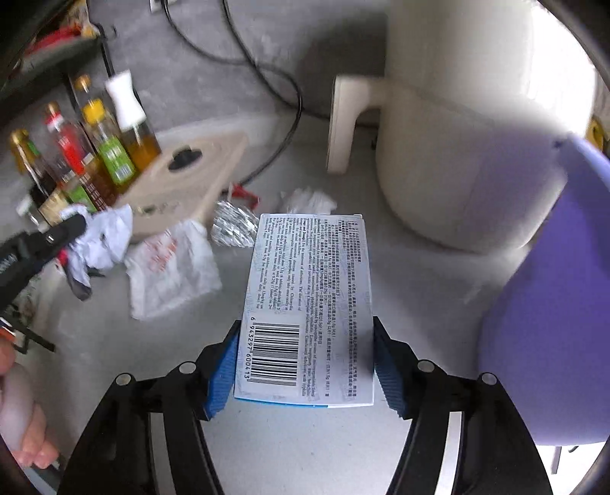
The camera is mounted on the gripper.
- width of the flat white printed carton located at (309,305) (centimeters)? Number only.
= 6.3
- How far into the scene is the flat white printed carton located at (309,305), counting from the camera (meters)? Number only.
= 0.113
